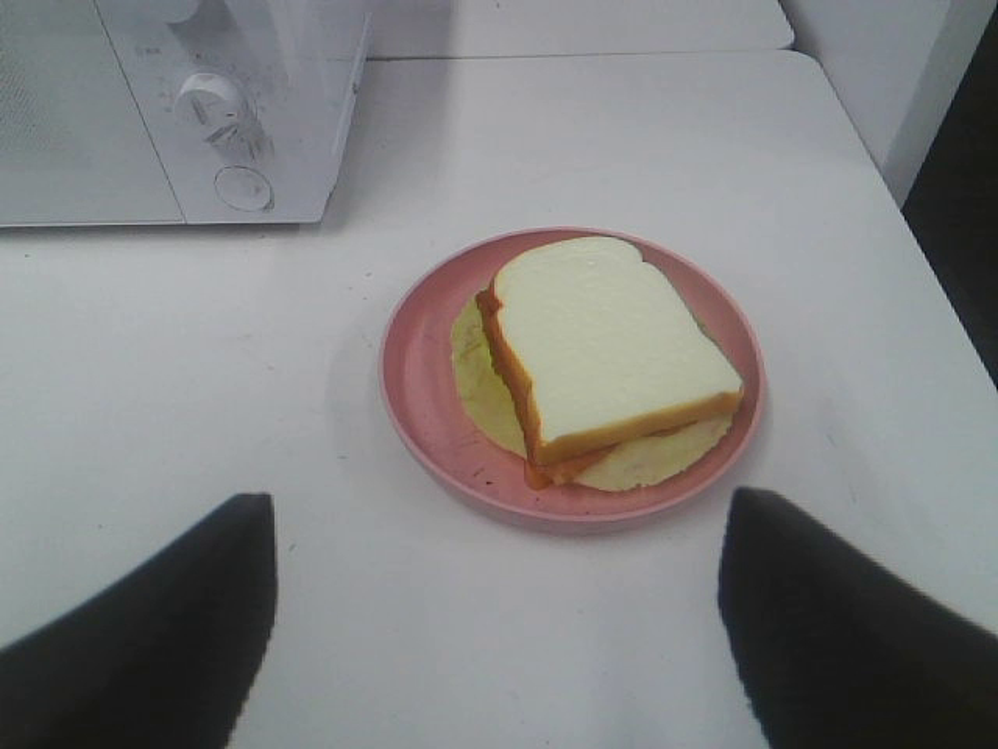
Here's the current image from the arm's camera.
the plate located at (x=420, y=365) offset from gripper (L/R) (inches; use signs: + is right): -1.5
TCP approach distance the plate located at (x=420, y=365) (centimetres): 32.2
